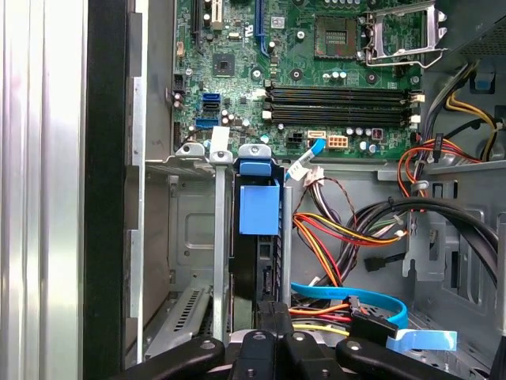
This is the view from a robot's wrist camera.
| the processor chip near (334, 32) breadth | 4.1 centimeters. |
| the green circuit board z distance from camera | 30.7 centimeters. |
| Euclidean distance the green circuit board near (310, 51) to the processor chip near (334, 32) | 3.1 centimeters. |
